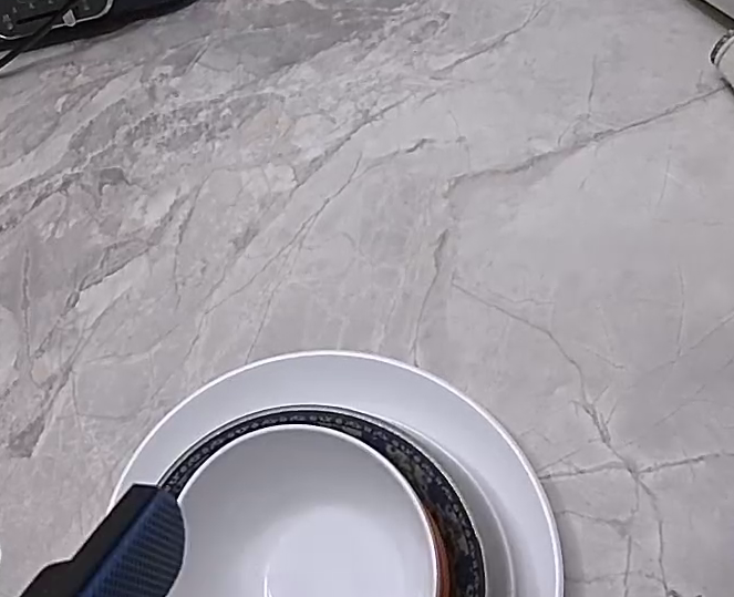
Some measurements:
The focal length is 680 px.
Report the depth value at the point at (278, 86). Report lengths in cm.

roughly 50.9 centimeters

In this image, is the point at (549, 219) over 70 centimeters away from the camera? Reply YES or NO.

NO

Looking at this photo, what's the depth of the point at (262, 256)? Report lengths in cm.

roughly 42.0 centimeters

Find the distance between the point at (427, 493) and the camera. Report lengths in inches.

roughly 10.5 inches

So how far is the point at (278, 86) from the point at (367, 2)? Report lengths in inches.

roughly 4.9 inches

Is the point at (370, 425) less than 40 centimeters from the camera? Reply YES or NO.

YES

